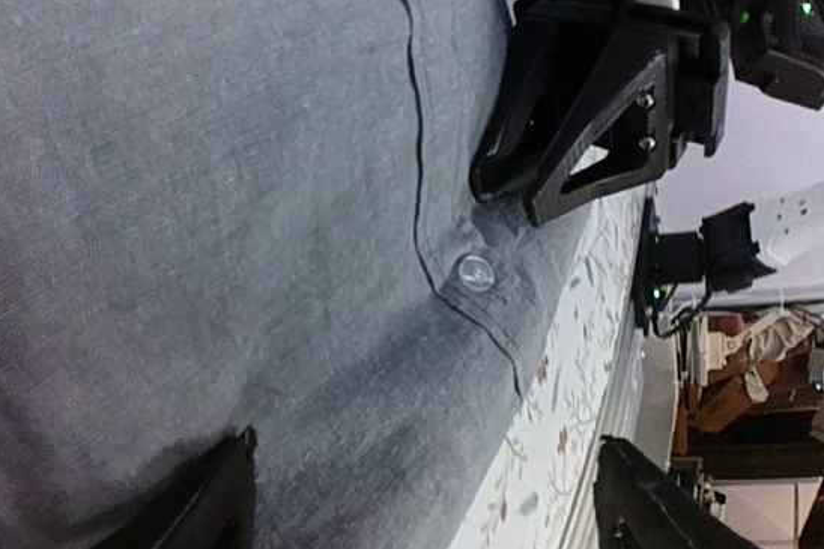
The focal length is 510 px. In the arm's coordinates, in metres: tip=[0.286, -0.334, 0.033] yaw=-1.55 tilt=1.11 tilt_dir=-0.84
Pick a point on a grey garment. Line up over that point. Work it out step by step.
Grey garment: at (224, 63)
Where the gripper would land: (314, 441)
Gap right in the image ≈ -0.026 m
Gap up in the image ≈ 0.086 m
Image right, in the arm's axes = (cos(yaw), sin(yaw)) = (cos(-1.55), sin(-1.55)) = (0.021, -1.000)
Image up, in the arm's axes = (-sin(yaw), cos(yaw)) = (1.000, 0.021)
Move = gap right · image right + gap up · image up = -0.026 · (0.021, -1.000) + 0.086 · (1.000, 0.021) = (0.085, 0.028) m
Goal = tip + move = (0.286, -0.334) + (0.085, 0.028) = (0.371, -0.306) m
Length of the move = √(0.085² + 0.028²) = 0.089 m
Lined up already (within 0.02 m)? 0.089 ≥ 0.02, so no
